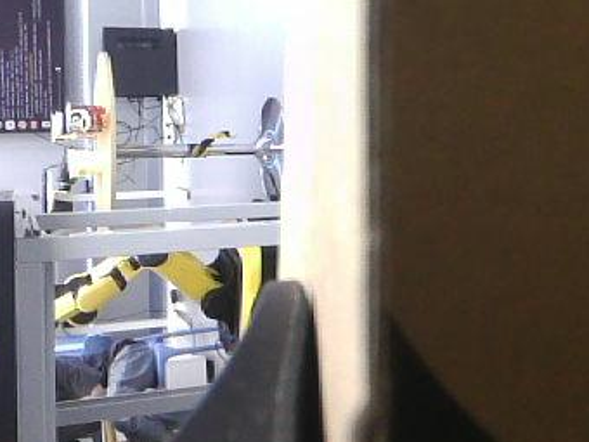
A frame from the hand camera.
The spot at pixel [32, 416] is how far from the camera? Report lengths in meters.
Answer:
Roughly 1.594 m from the viewpoint.
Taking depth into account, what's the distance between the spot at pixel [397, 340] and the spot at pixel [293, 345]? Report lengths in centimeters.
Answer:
About 1.2 cm, straight-line.
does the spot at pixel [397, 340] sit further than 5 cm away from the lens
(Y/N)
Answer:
Y
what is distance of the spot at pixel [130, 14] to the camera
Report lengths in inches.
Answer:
Maybe 186.9 in.
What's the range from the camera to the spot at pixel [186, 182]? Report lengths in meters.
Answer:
4.971 m, roughly.
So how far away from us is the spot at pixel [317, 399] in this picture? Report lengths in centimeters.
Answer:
10.4 cm from the camera.
